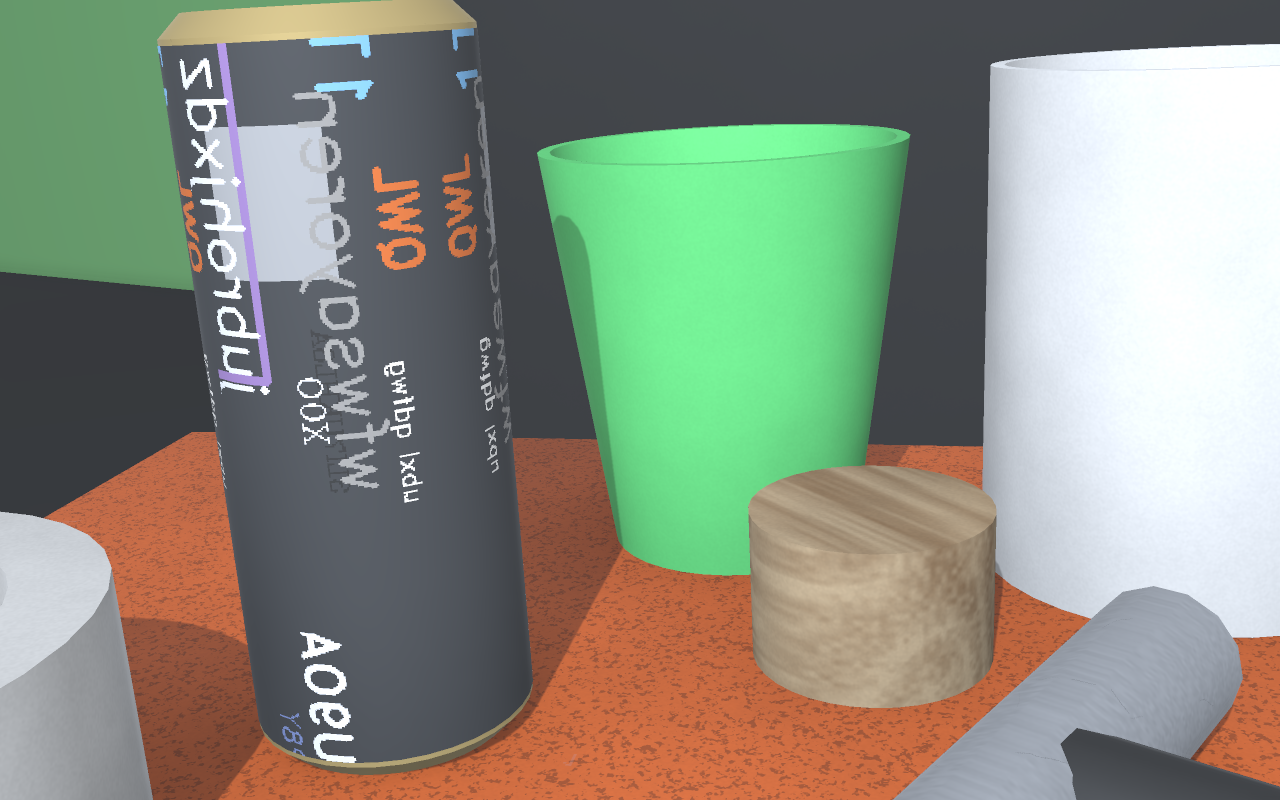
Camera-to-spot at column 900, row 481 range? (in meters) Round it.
Depth: 0.28 m.
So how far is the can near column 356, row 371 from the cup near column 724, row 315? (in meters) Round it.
0.10 m or so.
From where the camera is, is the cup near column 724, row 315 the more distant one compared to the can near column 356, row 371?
Yep
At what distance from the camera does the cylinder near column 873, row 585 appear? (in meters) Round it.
0.25 m.
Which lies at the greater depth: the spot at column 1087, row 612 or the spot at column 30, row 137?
The spot at column 30, row 137, it's more distant.
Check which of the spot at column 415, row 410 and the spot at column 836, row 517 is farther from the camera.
The spot at column 836, row 517 is deeper.
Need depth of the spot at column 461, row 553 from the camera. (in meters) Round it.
Roughly 0.23 m from the viewpoint.
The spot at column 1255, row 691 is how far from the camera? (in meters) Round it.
Looks like 0.25 m.
